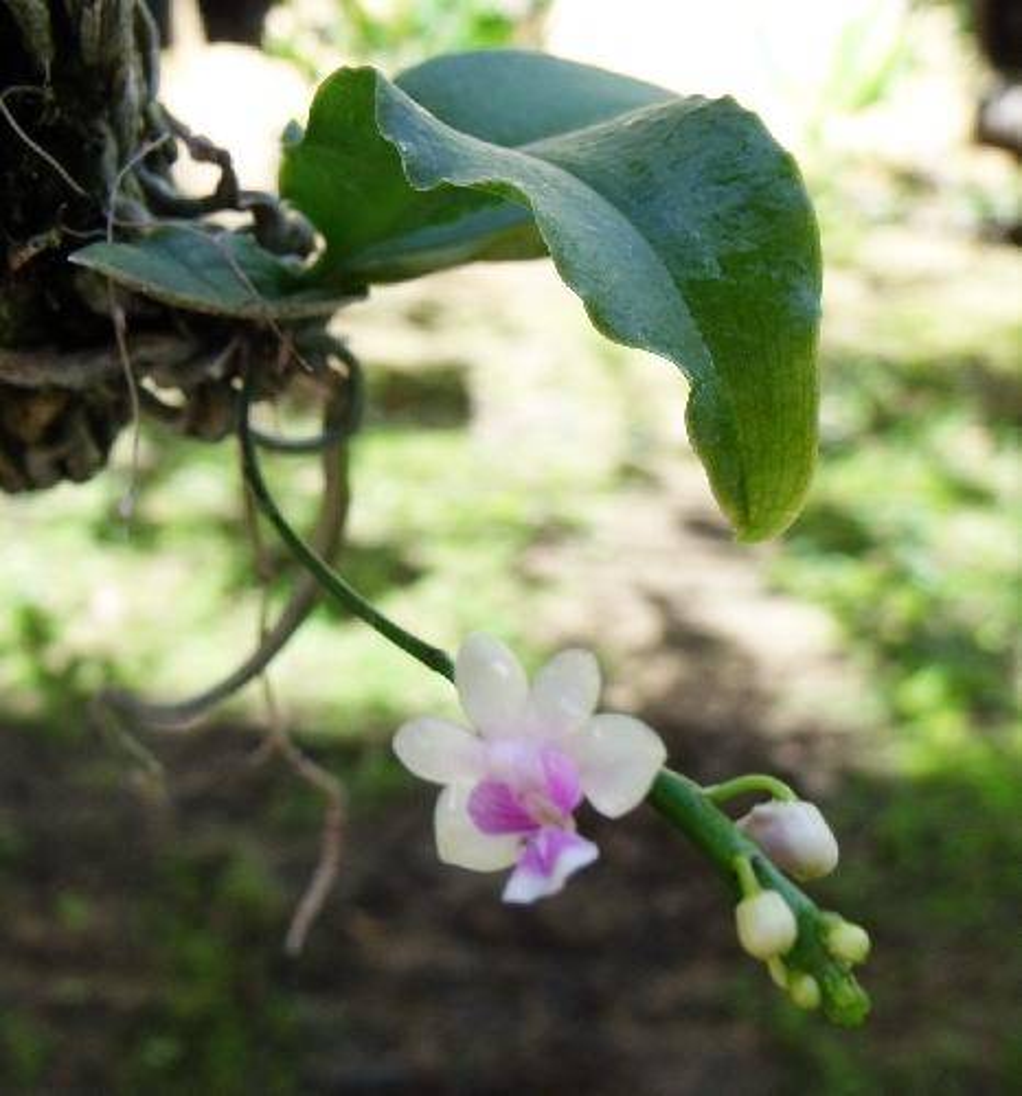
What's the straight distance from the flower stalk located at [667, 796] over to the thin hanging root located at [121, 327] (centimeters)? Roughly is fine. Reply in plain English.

Straight-line distance, the flower stalk located at [667, 796] to the thin hanging root located at [121, 327]: 10 centimeters.

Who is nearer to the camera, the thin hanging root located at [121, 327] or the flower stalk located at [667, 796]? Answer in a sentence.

Of the thin hanging root located at [121, 327] and the flower stalk located at [667, 796], the one in front from the camera's view is the flower stalk.

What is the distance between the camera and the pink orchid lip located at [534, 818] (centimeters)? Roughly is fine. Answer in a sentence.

The pink orchid lip located at [534, 818] appears at a camera distance of 29 centimeters.

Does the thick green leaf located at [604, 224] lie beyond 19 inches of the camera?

nope

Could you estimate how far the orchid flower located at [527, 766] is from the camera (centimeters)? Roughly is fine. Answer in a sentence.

The orchid flower located at [527, 766] appears at a camera distance of 29 centimeters.

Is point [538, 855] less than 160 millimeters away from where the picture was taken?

nope

